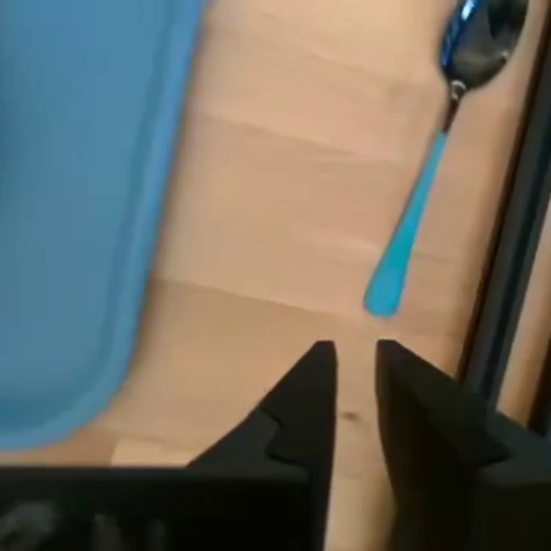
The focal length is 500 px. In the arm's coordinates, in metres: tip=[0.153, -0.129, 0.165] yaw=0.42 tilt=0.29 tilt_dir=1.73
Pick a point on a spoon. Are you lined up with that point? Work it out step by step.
Spoon: at (427, 176)
Where the gripper would land: (308, 282)
Offset right in the picture ≈ 0.071 m
Offset up in the picture ≈ 0.063 m
Picture right, in the arm's axes = (cos(yaw), sin(yaw)) = (cos(0.42), sin(0.42)) = (0.913, 0.408)
Picture up, in the arm's axes = (-sin(yaw), cos(yaw)) = (-0.408, 0.913)
Move = offset right × picture right + offset up × picture up = 0.071 × (0.913, 0.408) + 0.063 × (-0.408, 0.913) = (0.039, 0.086) m
Target = tip + move = (0.153, -0.129) + (0.039, 0.086) = (0.192, -0.043) m
Distance to move = √(0.039² + 0.086²) = 0.094 m
Lined up (within 0.02 m)? 0.094 ≥ 0.02, so no
